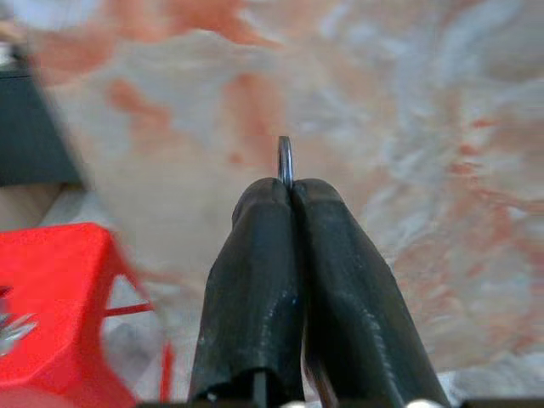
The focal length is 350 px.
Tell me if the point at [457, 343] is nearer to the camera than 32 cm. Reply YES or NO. NO.
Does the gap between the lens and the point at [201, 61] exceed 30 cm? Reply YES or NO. NO.
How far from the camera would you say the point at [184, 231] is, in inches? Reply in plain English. Looking through the camera, the point at [184, 231] is about 10.8 in away.
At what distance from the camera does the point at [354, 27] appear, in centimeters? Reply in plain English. The z-distance from the camera to the point at [354, 27] is 20.7 cm.
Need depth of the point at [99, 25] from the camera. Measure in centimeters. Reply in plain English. Relative to the camera, the point at [99, 25] sits at a depth of 18.4 cm.
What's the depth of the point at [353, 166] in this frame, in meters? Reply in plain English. In this image, the depth of the point at [353, 166] is roughly 0.265 m.
